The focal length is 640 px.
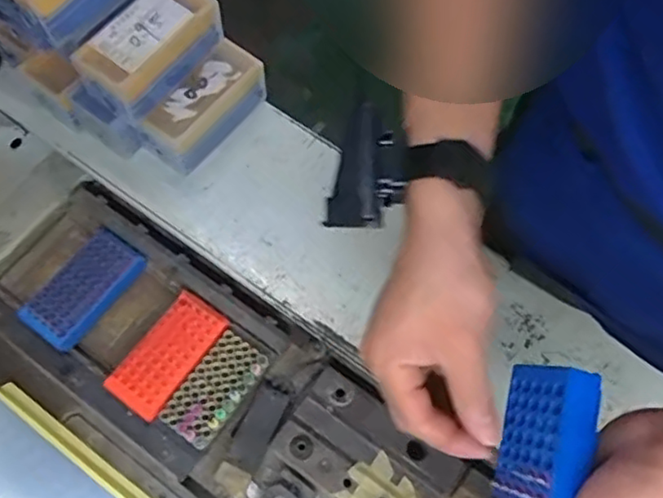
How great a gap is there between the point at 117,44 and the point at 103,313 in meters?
0.252

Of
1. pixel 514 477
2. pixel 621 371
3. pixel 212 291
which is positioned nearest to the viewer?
pixel 514 477

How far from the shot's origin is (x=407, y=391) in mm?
371

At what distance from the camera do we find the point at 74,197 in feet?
2.225

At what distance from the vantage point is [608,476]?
32.7 centimetres

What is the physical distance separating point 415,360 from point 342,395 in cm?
24.1

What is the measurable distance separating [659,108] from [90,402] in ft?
1.637

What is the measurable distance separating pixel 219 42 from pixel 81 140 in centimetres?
17.9

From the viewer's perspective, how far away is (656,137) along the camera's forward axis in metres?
0.321

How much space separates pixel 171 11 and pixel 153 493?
41.8cm

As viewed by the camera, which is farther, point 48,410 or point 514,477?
point 48,410

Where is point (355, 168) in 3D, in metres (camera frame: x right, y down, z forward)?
(0.014, -0.049, 0.389)

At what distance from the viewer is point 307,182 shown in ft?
2.032

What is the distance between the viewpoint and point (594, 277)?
0.441 meters

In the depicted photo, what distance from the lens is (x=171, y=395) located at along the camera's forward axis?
0.575 meters

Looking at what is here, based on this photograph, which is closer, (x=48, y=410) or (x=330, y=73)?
(x=48, y=410)

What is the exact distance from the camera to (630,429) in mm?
345

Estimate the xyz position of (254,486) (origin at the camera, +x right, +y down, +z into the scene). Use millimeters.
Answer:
(-69, 212, 573)

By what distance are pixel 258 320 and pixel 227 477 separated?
14.5 cm

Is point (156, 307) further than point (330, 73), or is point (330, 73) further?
point (330, 73)

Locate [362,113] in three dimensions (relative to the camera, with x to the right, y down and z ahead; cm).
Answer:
(1.9, -8.3, 39.2)

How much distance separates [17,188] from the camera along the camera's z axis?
68.5 centimetres

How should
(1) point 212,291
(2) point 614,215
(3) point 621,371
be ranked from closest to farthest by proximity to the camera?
1. (2) point 614,215
2. (3) point 621,371
3. (1) point 212,291
